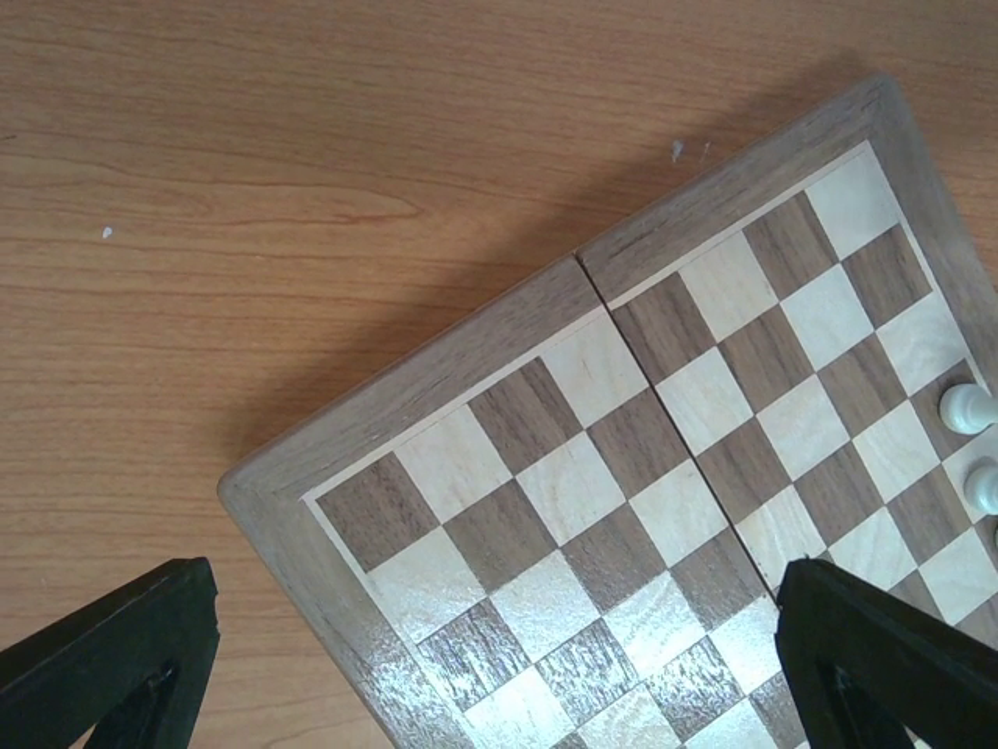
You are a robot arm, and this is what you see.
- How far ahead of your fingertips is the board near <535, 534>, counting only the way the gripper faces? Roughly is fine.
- Around 10 centimetres.
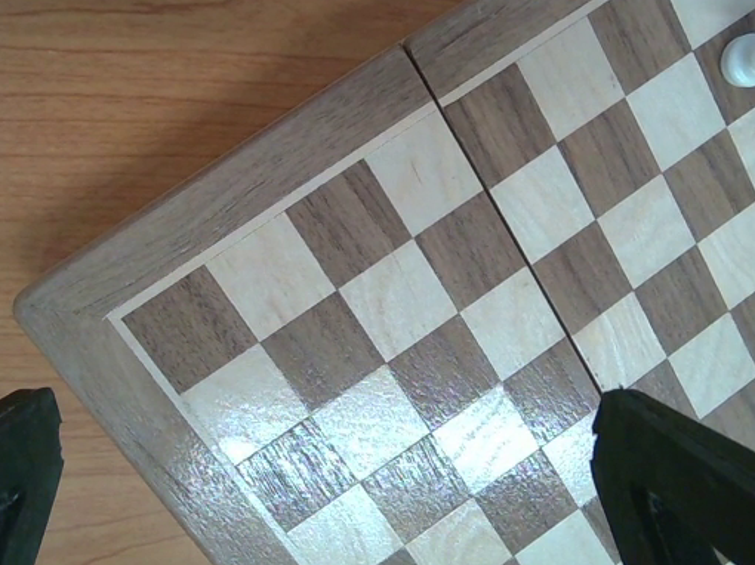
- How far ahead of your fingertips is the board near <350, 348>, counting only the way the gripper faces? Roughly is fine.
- Around 8 centimetres.
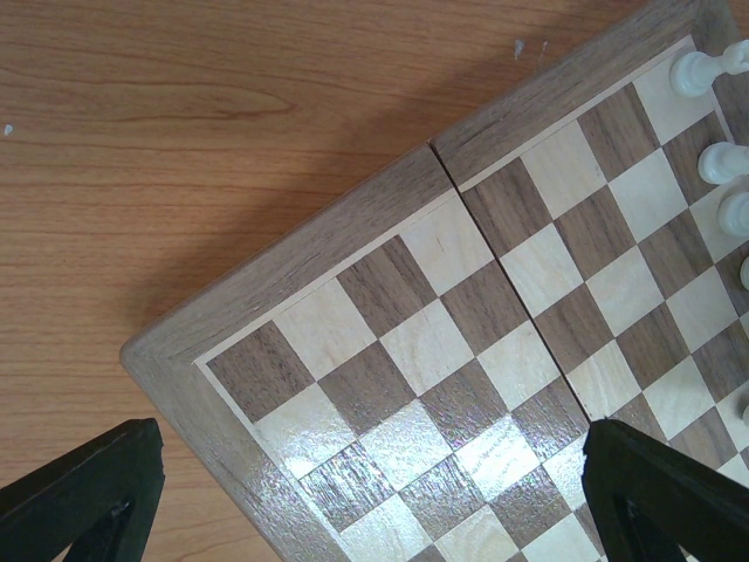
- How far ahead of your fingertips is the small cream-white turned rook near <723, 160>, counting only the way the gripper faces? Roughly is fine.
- Around 12 centimetres.
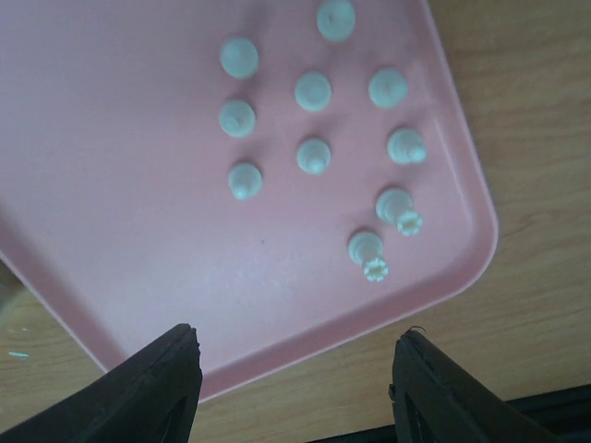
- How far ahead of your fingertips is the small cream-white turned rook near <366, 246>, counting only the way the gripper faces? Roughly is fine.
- Around 9 centimetres.
